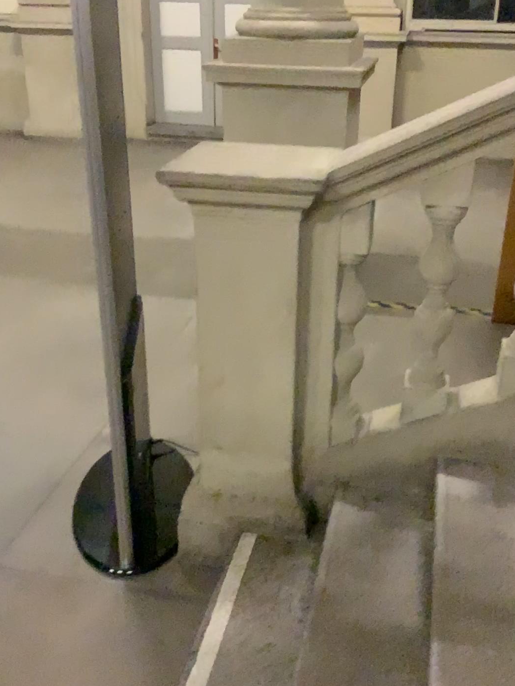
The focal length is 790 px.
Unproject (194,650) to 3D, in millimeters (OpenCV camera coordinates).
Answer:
(-174, 851, 2206)

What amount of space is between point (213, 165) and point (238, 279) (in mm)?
326

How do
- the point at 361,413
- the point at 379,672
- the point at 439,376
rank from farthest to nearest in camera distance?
the point at 439,376 → the point at 361,413 → the point at 379,672

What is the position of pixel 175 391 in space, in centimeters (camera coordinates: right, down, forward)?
(-34, 20, 332)

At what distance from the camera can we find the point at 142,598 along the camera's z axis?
243 cm

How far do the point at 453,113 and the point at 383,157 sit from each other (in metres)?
0.22

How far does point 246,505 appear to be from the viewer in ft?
8.25

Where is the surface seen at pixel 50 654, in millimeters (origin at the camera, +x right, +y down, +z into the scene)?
(-577, 866, 2232)

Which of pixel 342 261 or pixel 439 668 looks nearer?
pixel 439 668

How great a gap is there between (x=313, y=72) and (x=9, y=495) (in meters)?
2.72

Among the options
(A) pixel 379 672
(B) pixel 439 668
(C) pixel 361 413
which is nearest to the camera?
(B) pixel 439 668

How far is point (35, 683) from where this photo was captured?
7.03 ft

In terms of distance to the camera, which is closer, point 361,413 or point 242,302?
point 242,302

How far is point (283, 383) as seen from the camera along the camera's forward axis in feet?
7.67

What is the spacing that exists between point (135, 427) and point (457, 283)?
110 inches

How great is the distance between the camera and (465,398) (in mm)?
2341

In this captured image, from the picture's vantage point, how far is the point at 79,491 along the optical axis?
2.87 meters

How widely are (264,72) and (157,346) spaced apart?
65.4 inches

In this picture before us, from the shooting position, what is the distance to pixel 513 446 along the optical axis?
2.31 metres

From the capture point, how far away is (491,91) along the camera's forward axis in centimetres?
195

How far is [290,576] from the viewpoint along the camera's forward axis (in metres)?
2.31

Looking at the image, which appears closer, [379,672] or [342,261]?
[379,672]

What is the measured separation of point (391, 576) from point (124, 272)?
145 centimetres
